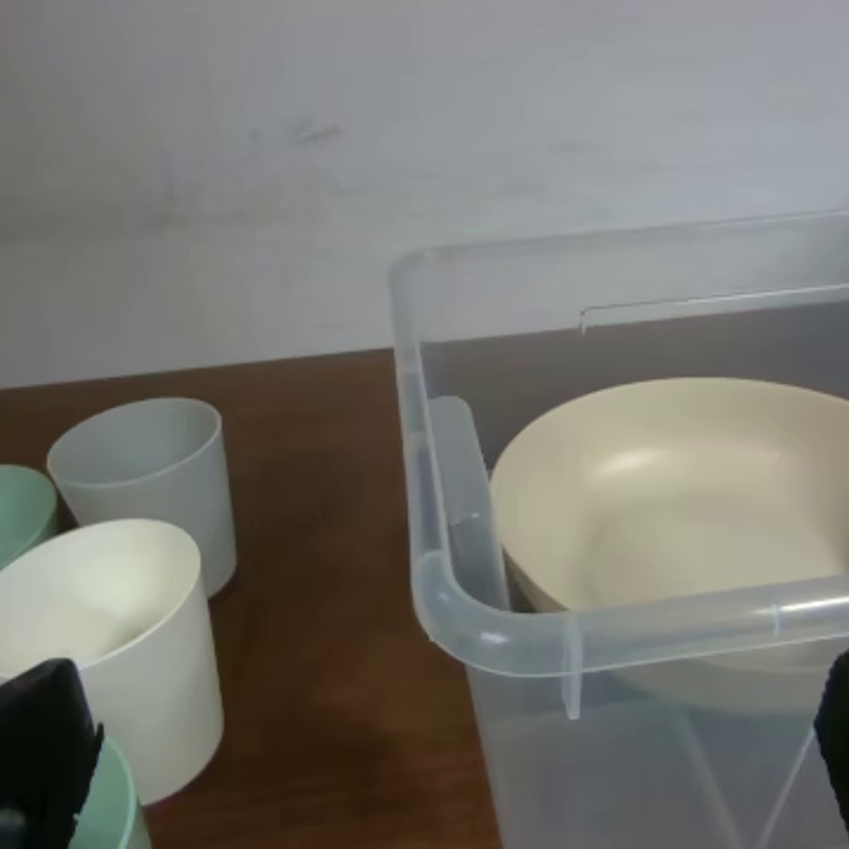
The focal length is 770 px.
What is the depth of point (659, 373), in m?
0.420
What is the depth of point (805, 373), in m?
0.432
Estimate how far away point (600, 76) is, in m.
0.539
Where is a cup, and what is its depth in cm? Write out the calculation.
Position in the image: (166, 472)
Endpoints: (72, 510), (226, 492)
Span in the image = sqrt((226 - 72)**2 + (510 - 492)**2) = 155 px
Actual span ~ 6.5 cm
Depth = focal length * actual span / span in the image = 770 * 6.5 / 155 = 32.3 cm
